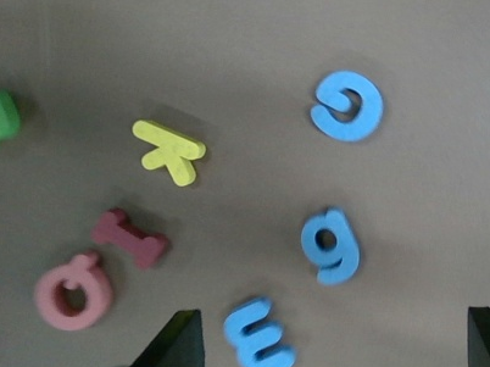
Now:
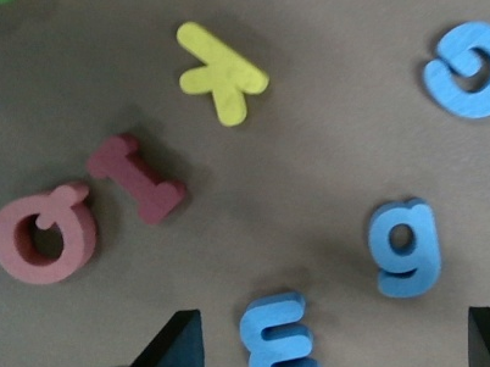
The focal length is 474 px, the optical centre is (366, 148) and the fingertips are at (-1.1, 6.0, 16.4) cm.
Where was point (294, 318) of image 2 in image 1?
[263, 315]
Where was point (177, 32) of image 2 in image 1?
[132, 129]
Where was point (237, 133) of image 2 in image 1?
[192, 189]
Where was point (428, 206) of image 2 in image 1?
[339, 211]
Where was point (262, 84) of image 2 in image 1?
[200, 151]
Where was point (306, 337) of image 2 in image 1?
[275, 327]
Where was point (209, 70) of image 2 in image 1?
[160, 150]
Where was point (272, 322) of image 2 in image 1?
[247, 321]
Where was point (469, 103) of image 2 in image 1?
[350, 129]
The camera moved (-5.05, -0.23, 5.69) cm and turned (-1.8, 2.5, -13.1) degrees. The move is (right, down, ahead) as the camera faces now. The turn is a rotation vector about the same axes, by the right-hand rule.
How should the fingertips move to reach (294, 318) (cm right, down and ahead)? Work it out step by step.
Match in image 1: (263, 315)
Lens distortion: small
With the camera's turn undone = (263, 315) rotated by (1.8, -2.5, 13.1) degrees = (209, 270)
Parallax in x = 209 − 294 = -85 px
Pixels from centre = 209 − 366 = -157 px
Depth = (focal length × move right − pixels from centre × move ahead) / parallax = (474 × (-5.05) − (-157) × 5.69) / (-85) = (-2393.7 − (-893.33)) / (-85) = -1500.37 / (-85) = 17.7 cm
Right of the camera = (x − centre x) × depth / focal length = (294 − 366) × 17.7 / 474 = -2.7 cm
Down from the camera = (y − centre y) × depth / focal length = (318 − 148) × 17.7 / 474 = 6.3 cm
From the fingertips = (right, down, depth) − fingertips = (-2.7, 6.3, 17.7) − (-1.1, 6.0, 16.4) = (-1.6, 0.3, 1.3) cm
If I closed now, would that point be between the fingertips? maybe
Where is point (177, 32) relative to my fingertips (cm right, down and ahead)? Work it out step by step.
Match in image 1: (132, 129)
Lens distortion: small
With the camera's turn undone = (132, 129) rotated by (1.8, -2.5, 13.1) degrees = (117, 57)
Parallax in x = 117 − 177 = -60 px
Pixels from centre = 117 − 366 = -249 px
Depth = (focal length × move right − pixels from centre × move ahead) / parallax = (474 × (-5.05) − (-249) × 5.69) / (-60) = (-2393.7 − (-1416.81)) / (-60) = -976.89 / (-60) = 16.3 cm
Right of the camera = (x − centre x) × depth / focal length = (177 − 366) × 16.3 / 474 = -6.5 cm
Down from the camera = (y − centre y) × depth / focal length = (32 − 148) × 16.3 / 474 = -4.0 cm
From the fingertips = (right, down, depth) − fingertips = (-6.5, -4.0, 16.3) − (-1.1, 6.0, 16.4) = (-5.4, -10.0, -0.1) cm
If I closed now, would that point be between the fingertips? no
